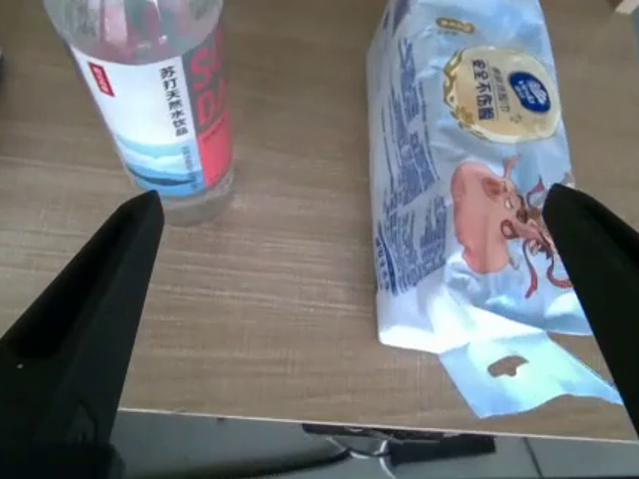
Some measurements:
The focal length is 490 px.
Input: Has the spot at (449, 327) got more than 13 centimetres of space between it and the camera? (Y/N)
Output: Y
Input: Has the spot at (219, 87) got more than 40 centimetres of space between it and the camera? (Y/N)
Output: N
Input: Has the spot at (509, 309) got more than 40 centimetres of space between it and the camera? (Y/N)
Output: N
Input: Has the spot at (295, 389) got more than 60 centimetres of space between it and the camera? (Y/N)
Output: N
Input: Has the spot at (26, 255) got more than 61 centimetres of space between it and the camera? (Y/N)
Output: N
Input: Has the spot at (546, 349) got more than 30 centimetres of space between it and the camera? (Y/N)
Output: N
Input: Give me the range from the camera to the spot at (412, 243).
Output: around 22.3 centimetres
Input: How far off is the spot at (295, 389) from the spot at (449, 327)?
Output: around 10.2 centimetres
